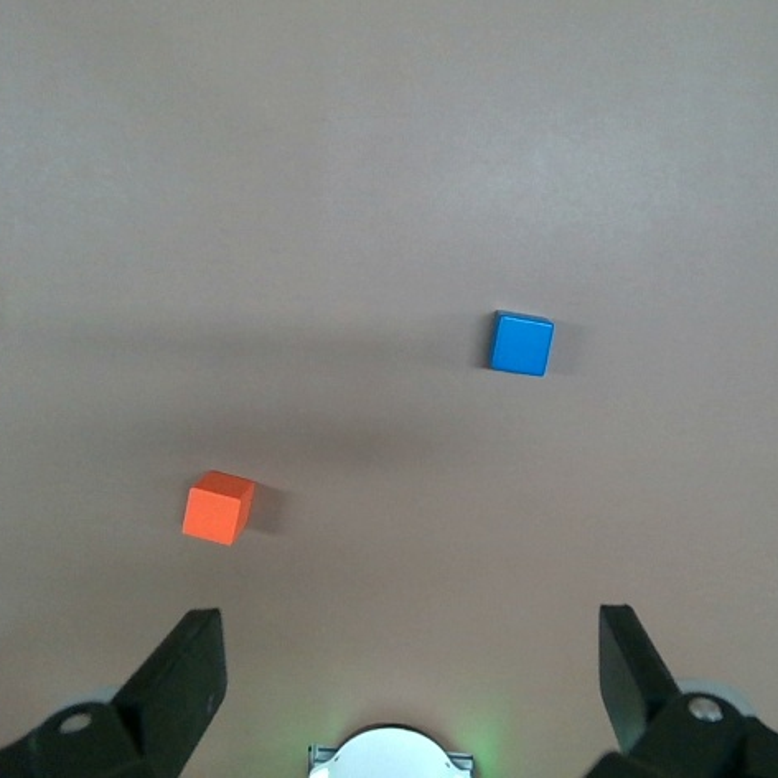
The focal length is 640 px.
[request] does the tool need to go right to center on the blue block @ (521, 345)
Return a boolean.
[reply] true
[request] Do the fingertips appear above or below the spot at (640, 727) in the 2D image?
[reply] above
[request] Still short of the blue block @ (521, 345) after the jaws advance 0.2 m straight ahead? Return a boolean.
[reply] true
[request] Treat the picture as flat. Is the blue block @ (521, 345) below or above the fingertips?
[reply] above
